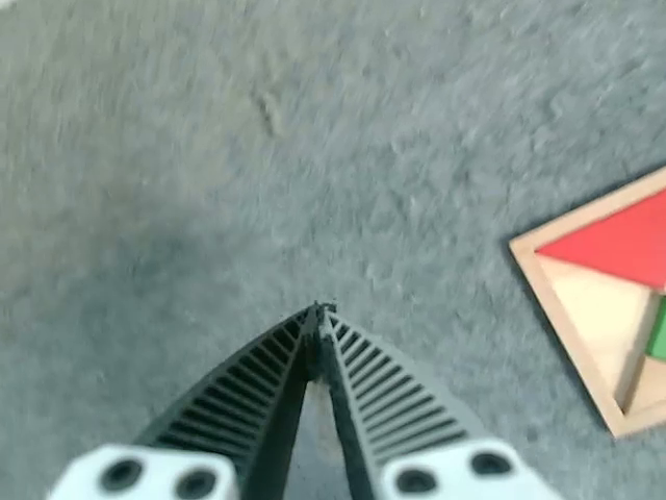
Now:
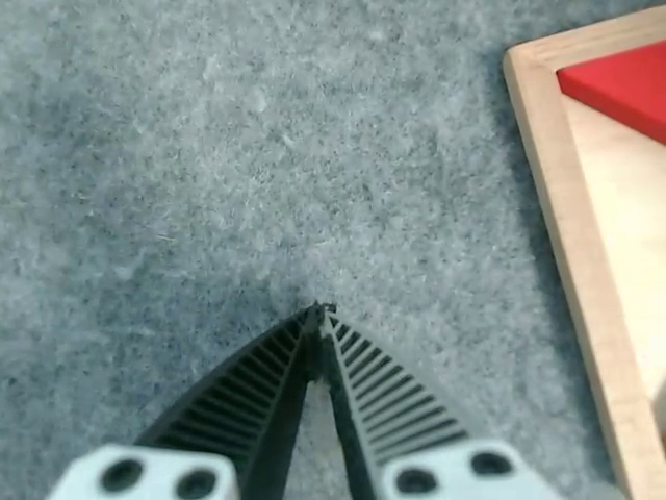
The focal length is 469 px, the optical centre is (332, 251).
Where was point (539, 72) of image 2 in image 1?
[524, 249]
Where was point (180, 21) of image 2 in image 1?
[345, 249]
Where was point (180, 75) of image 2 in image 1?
[352, 275]
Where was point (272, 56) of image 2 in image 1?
[394, 258]
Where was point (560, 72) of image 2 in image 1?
[534, 248]
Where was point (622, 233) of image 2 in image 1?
[583, 315]
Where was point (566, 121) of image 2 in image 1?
[543, 270]
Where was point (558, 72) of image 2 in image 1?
[533, 248]
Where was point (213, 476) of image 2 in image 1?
on the gripper
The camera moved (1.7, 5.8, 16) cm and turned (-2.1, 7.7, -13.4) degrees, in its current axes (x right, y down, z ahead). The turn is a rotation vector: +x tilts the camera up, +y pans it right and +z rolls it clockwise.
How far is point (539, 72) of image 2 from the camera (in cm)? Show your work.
Same point in image 1: (524, 249)
Lens distortion: small
With the camera's turn undone = (524, 249) rotated by (2.1, -7.7, 13.4) degrees = (452, 268)
Shift in y = 268 - 72 = 196 px
Pixels from centre = 268 - 251 = 17 px
Depth = (focal length * move down - pixels from centre * move ahead) / shift = (469 * 5.8 - 17 * 16) / 196 = (2720.2 - 272) / 196 = 2448.2 / 196 = 12.5 cm
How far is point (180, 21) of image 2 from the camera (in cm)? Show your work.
Same point in image 1: (345, 249)
Lens distortion: small
With the camera's turn undone = (345, 249) rotated by (2.1, -7.7, 13.4) degrees = (284, 228)
Shift in y = 228 - 21 = 207 px
Pixels from centre = 228 - 251 = -23 px
Depth = (focal length * move down - pixels from centre * move ahead) / shift = (469 * 5.8 - (-23) * 16) / 207 = (2720.2 - (-368)) / 207 = 3088.2 / 207 = 14.9 cm
